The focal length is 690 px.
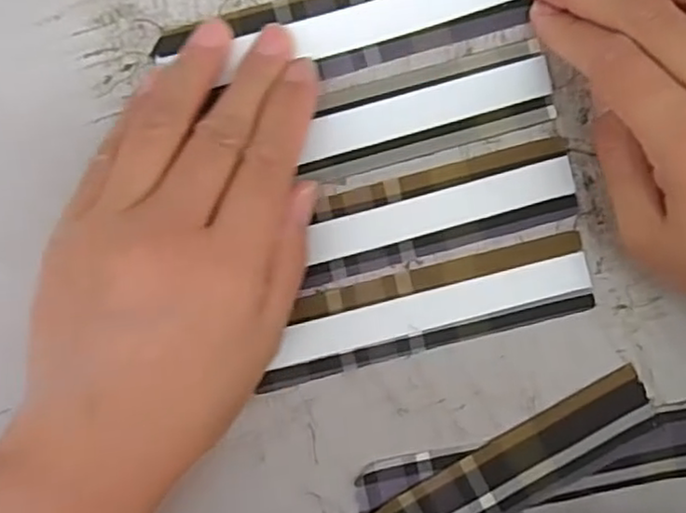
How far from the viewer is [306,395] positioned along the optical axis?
0.896 feet

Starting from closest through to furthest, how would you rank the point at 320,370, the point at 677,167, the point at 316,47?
the point at 677,167 → the point at 316,47 → the point at 320,370

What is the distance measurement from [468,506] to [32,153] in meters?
0.214

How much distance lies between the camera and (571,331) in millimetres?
272

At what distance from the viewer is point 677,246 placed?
0.749 feet

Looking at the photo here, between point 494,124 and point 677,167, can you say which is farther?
point 494,124

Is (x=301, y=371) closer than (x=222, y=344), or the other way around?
(x=222, y=344)

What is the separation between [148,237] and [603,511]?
8.24 inches

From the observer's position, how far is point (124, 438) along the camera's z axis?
217 mm

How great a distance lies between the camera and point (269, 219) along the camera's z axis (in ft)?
0.751

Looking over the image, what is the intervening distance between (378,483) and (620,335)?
0.113 metres

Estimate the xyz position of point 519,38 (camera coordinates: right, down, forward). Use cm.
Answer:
(6.7, -8.3, 25.3)

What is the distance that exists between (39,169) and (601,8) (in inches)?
8.16

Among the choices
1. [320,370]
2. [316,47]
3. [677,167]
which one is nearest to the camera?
[677,167]

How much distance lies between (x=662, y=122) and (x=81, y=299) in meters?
0.188

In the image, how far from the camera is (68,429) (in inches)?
8.65

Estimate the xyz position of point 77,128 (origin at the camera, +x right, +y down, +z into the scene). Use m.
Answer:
(-0.094, -0.046, 0.257)

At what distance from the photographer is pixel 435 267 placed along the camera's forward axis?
27.0 centimetres

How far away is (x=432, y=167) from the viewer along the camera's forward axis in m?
0.262

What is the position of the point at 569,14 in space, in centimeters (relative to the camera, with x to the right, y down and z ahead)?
(8.1, -8.6, 23.5)

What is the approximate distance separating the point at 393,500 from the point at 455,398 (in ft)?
0.155

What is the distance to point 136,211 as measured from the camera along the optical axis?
0.218m
